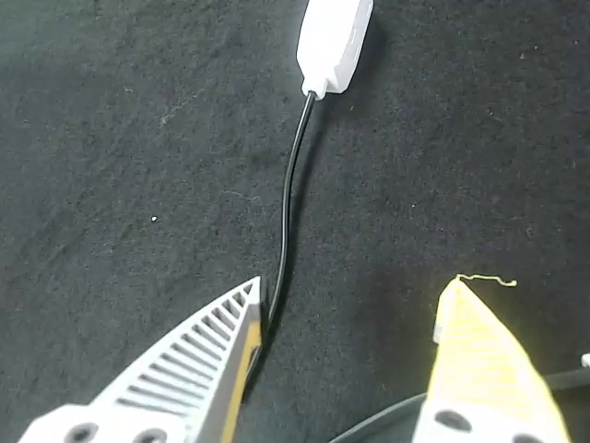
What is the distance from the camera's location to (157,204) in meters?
0.208

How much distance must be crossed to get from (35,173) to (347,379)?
19.3 centimetres

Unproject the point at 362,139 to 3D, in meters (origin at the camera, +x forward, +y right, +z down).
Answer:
(0.189, 0.035, -0.035)

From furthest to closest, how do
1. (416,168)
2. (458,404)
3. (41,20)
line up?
1. (41,20)
2. (416,168)
3. (458,404)

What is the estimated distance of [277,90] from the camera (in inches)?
8.17

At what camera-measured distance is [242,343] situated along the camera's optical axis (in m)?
0.106

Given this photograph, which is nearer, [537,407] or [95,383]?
[537,407]

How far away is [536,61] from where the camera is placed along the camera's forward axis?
17.9cm

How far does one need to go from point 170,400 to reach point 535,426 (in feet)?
0.219

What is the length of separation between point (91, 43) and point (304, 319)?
0.196 metres

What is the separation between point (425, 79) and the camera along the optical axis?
0.189 meters

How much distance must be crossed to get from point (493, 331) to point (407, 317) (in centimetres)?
6.8

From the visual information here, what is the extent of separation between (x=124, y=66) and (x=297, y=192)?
12.5 cm

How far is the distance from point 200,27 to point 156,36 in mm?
26

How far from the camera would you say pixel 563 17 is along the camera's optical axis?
181 mm

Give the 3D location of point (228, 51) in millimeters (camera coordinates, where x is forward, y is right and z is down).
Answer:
(220, -30, -86)

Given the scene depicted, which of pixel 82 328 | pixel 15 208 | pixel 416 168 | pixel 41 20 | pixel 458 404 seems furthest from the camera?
pixel 41 20

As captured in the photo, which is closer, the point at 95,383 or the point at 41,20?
the point at 95,383

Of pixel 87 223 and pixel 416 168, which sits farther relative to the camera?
pixel 87 223

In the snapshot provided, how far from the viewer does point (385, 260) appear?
17.4cm

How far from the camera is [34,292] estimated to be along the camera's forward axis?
8.41 inches

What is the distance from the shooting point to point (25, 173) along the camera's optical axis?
0.231 metres

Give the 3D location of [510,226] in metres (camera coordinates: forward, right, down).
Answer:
(0.166, 0.088, 0.004)
